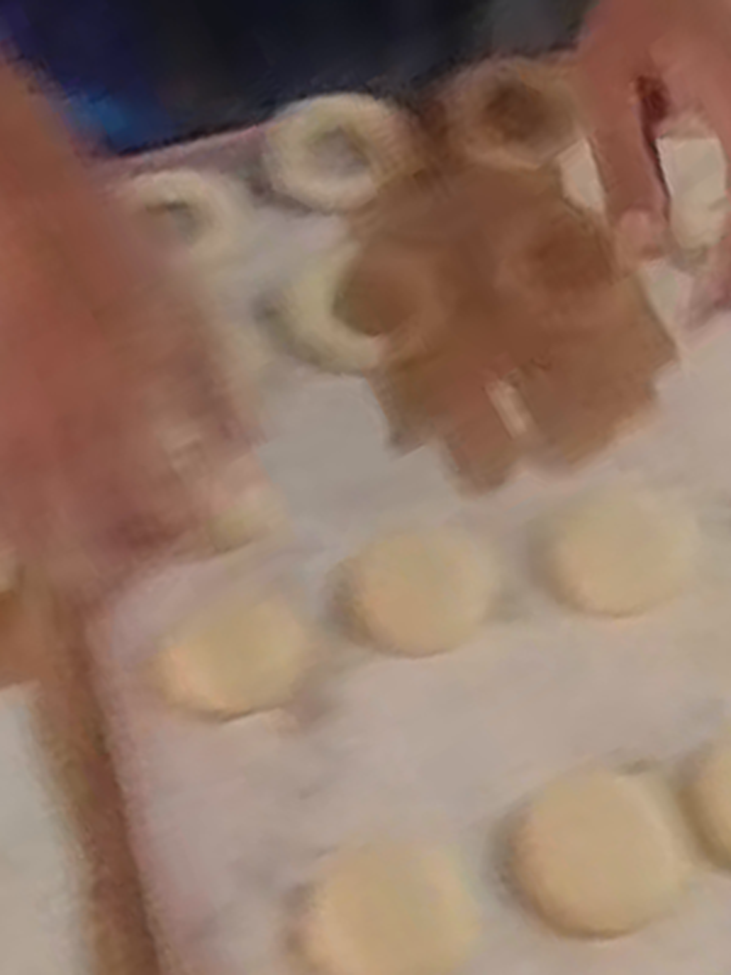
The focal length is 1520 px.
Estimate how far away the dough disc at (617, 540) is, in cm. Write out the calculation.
Endpoints: (535, 548), (699, 548)
True size ≈ 5.8 cm
Size in pixels = 699 - 535 = 164 px
Distance from the camera = focal length × true size / size in pixels = 1520 × 5.8 / 164 = 53.8 cm
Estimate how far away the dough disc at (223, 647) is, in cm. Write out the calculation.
Endpoints: (153, 656), (315, 656)
True size ≈ 5.5 cm
Size in pixels = 315 - 153 = 162 px
Distance from the camera = focal length × true size / size in pixels = 1520 × 5.5 / 162 = 51.6 cm
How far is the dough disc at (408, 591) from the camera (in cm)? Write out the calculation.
Endpoints: (336, 591), (498, 591)
True size ≈ 5.7 cm
Size in pixels = 498 - 336 = 162 px
Distance from the camera = focal length × true size / size in pixels = 1520 × 5.7 / 162 = 53.5 cm
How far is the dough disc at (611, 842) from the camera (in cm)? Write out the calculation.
Endpoints: (508, 857), (690, 857)
True size ≈ 5.6 cm
Size in pixels = 690 - 508 = 182 px
Distance from the camera = focal length × true size / size in pixels = 1520 × 5.6 / 182 = 46.8 cm
